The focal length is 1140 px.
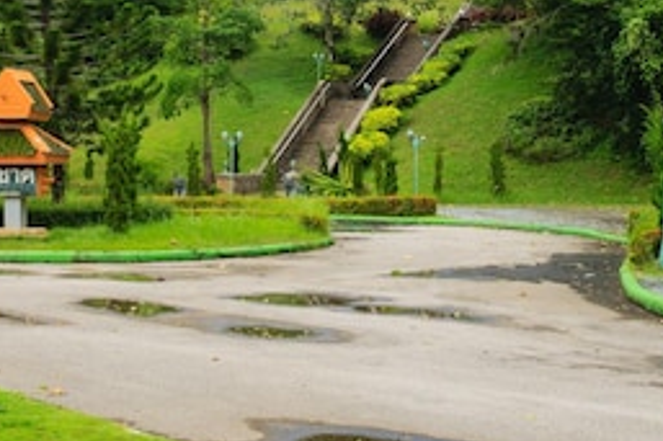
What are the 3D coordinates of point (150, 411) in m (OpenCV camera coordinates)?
(-1.12, 1.18, 7.09)

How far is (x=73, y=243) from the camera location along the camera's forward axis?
60.7 ft

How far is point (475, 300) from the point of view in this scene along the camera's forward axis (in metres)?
13.1

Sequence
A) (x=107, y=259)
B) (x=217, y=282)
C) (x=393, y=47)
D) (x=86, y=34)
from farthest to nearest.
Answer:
(x=393, y=47)
(x=86, y=34)
(x=107, y=259)
(x=217, y=282)

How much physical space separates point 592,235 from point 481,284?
9.10 m

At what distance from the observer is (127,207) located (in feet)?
63.5

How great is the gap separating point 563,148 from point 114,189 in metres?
19.5

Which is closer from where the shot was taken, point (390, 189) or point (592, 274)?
point (592, 274)

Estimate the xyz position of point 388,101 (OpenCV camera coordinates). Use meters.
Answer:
(2.04, -4.33, 41.44)

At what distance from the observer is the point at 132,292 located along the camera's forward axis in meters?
13.3

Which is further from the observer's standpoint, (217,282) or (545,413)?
(217,282)

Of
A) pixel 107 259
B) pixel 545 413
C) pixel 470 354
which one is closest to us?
pixel 545 413

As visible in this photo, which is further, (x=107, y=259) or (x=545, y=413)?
(x=107, y=259)

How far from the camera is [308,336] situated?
10210 mm

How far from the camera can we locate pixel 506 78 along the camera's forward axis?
41.2 meters

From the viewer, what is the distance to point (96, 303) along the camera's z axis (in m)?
12.2

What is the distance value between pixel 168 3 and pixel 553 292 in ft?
120

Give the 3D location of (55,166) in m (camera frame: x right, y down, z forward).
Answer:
(-5.41, -1.05, 21.92)

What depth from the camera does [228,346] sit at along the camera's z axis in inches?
374

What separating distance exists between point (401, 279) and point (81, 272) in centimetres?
447

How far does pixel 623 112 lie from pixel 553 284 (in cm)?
2114

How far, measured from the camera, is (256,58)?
49.0 metres

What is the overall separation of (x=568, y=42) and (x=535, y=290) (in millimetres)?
22846
